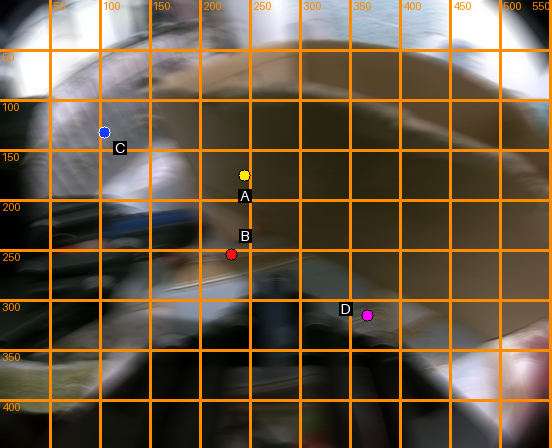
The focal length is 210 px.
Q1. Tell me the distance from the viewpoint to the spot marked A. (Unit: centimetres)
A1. 11.2

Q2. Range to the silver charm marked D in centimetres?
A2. 11.1

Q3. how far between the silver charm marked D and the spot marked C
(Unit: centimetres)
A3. 261.6

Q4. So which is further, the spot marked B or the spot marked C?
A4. spot marked C

